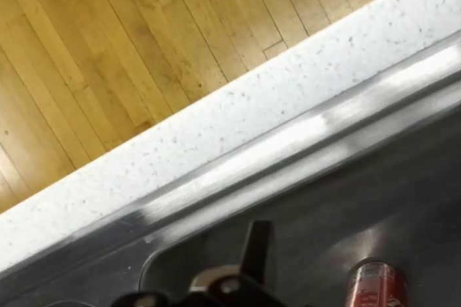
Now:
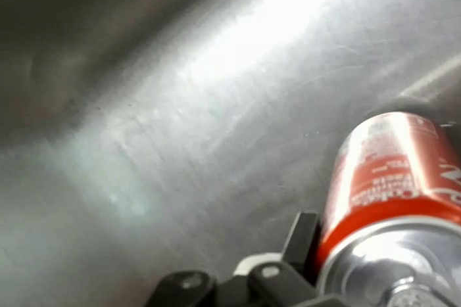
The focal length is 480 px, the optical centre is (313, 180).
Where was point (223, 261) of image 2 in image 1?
out of view
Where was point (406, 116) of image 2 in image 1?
[384, 270]
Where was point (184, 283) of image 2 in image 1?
on the gripper
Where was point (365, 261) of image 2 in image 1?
out of view
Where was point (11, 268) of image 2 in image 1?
out of view
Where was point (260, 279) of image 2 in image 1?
on the gripper
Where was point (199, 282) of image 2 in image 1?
on the gripper
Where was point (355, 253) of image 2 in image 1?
out of view
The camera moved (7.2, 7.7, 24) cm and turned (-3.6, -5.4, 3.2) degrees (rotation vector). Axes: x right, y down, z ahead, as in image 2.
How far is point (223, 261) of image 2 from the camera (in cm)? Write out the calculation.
Same point in image 1: out of view, so can't triangulate
Depth: about 27.0 cm
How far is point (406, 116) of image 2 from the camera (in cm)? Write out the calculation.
Same point in image 1: (384, 270)
Lens distortion: small
Without the rotation = (384, 270) rotated by (3.6, 5.4, -3.2) degrees = (434, 235)
Parallax in y = 235 - 116 = 119 px
Pixels from centre = 235 - 180 = 55 px
Depth = (focal length * move down - pixels from centre * move ahead) / parallax = (480 * 7.7 - 55 * 24) / 119 = (3696 - 1320) / 119 = 2376 / 119 = 20.0 cm
